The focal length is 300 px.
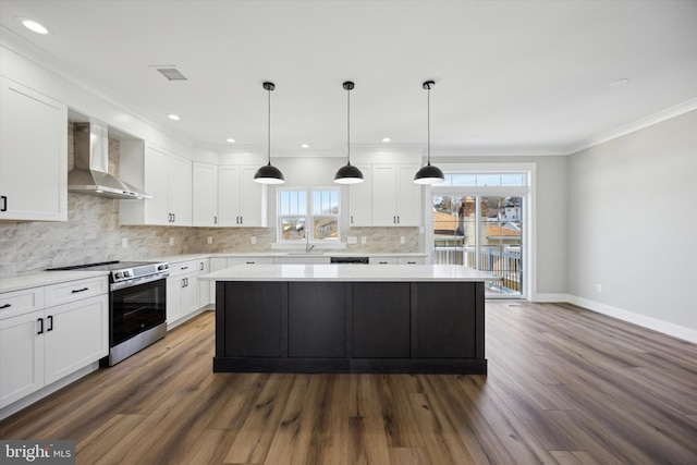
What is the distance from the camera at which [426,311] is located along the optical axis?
2.68 m

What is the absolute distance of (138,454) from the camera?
66.2 inches

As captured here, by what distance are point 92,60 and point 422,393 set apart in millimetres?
3934

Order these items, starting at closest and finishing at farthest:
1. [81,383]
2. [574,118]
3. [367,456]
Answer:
[367,456], [81,383], [574,118]

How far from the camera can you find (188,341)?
3.50 meters

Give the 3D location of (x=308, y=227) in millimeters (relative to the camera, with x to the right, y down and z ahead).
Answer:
(-709, -97, 5316)

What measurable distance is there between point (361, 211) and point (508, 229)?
2.74 m

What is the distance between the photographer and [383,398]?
89.0 inches

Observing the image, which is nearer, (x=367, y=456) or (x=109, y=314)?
(x=367, y=456)

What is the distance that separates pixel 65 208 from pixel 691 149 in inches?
258

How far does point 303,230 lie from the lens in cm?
534

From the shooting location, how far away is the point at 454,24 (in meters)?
2.13

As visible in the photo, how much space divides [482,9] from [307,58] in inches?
53.5

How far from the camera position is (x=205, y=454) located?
168cm

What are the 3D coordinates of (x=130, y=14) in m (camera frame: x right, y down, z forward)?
(-1.49, -1.49, 2.04)

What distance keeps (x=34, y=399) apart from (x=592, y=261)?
6.72m

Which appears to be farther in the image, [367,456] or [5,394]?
[5,394]

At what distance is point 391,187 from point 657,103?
3.35m

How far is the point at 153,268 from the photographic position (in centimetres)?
336

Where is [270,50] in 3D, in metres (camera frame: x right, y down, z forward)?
(-0.64, -1.49, 2.43)

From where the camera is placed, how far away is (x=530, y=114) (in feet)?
12.3

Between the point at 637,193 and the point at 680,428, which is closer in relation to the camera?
the point at 680,428

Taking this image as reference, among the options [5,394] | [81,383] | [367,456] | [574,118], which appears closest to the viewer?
[367,456]
